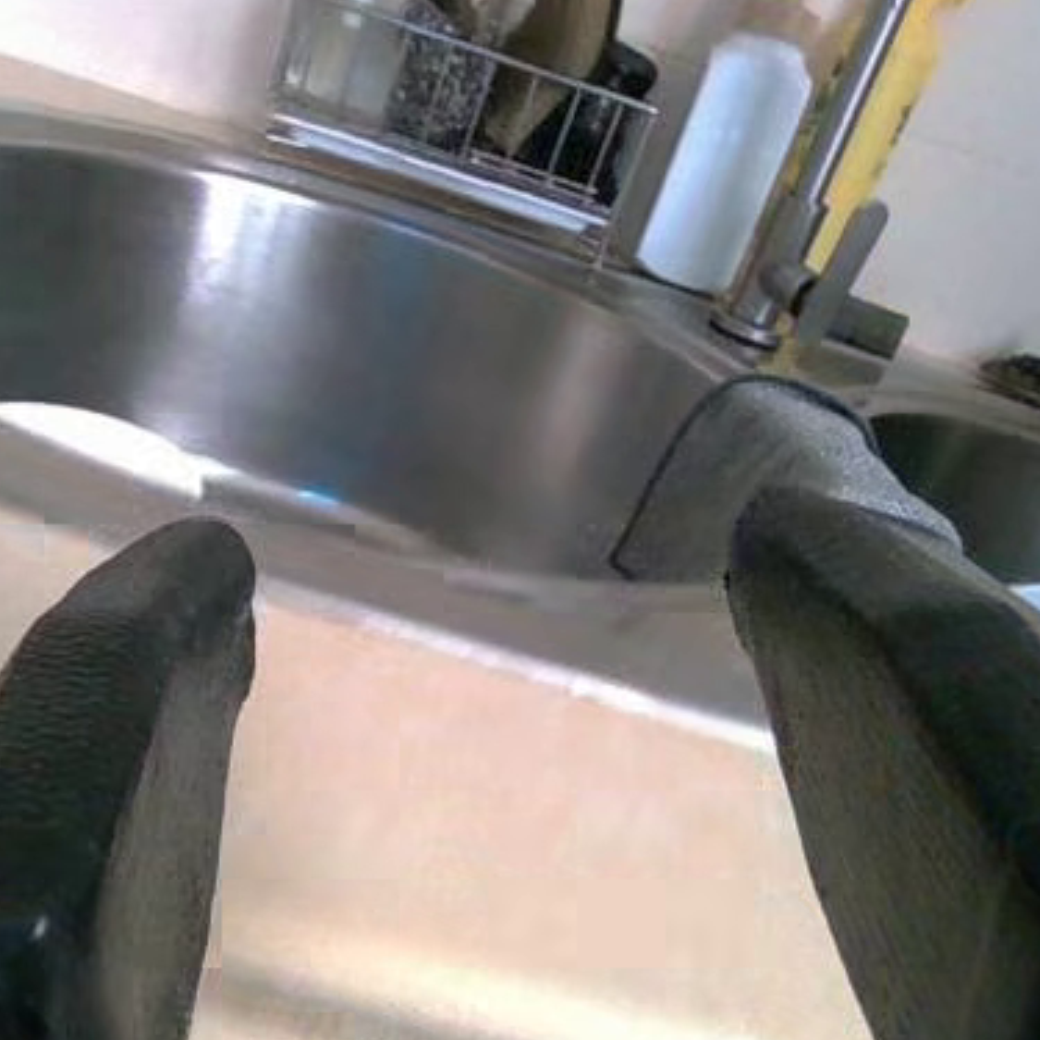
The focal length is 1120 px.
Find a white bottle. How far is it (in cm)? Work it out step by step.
Location: (741, 126)
Edge pixels: (702, 85), (800, 123)
Apparent span = √((800 − 702)² + (123 − 85)²) = 105 px
Actual span ≈ 5.5 cm
Depth = focal length × actual span ÷ apparent span = 1120 × 5.5 ÷ 105 = 58.7 cm
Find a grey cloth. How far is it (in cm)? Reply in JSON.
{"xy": [761, 431], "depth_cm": 44.9}
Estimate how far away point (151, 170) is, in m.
0.54
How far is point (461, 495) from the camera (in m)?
0.59
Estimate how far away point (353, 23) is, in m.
0.60
